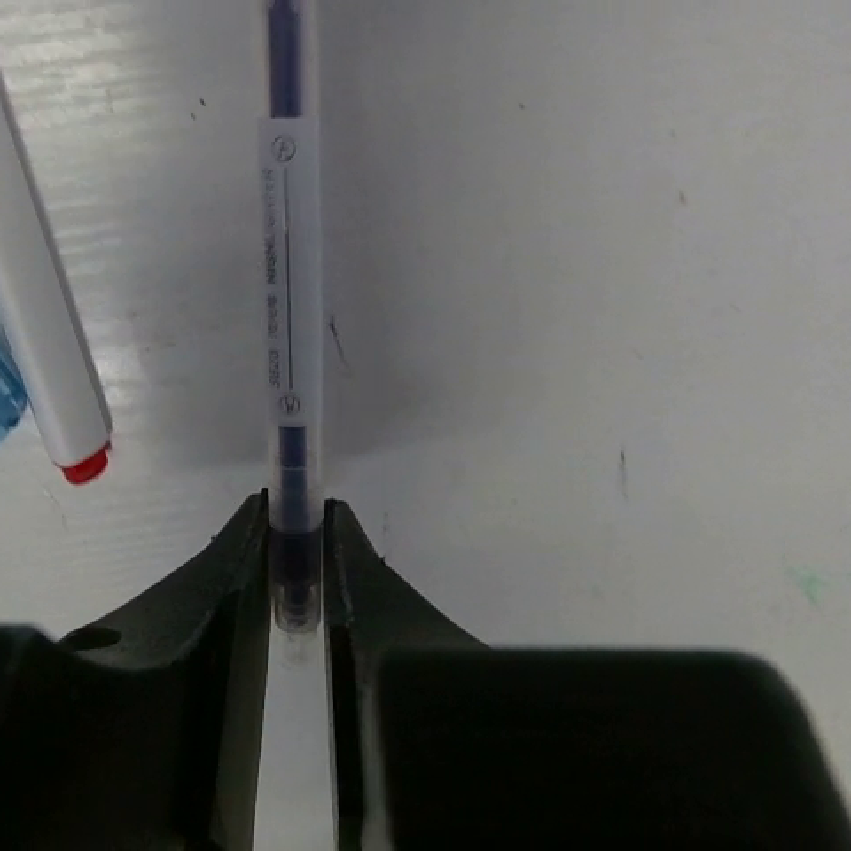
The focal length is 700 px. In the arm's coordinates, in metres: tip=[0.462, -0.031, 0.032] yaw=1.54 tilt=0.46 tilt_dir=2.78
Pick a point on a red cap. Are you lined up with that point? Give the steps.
Red cap: pixel (89, 468)
Going straight down, the gripper lands at: (301, 512)
Offset right in the image ≈ -0.045 m
Offset up in the image ≈ 0.008 m
Image right, in the arm's axes = (cos(yaw), sin(yaw)) = (cos(1.54), sin(1.54)) = (0.031, 1.000)
Image up, in the arm's axes = (-sin(yaw), cos(yaw)) = (-1.000, 0.031)
Move = offset right × image right + offset up × image up = -0.045 × (0.031, 1.000) + 0.008 × (-1.000, 0.031) = (-0.009, -0.045) m
Target = tip + move = (0.462, -0.031) + (-0.009, -0.045) = (0.453, -0.076) m
Distance to move = √((-0.009)² + (-0.045)²) = 0.046 m
Lined up (within 0.02 m)? 0.046 ≥ 0.02, so no
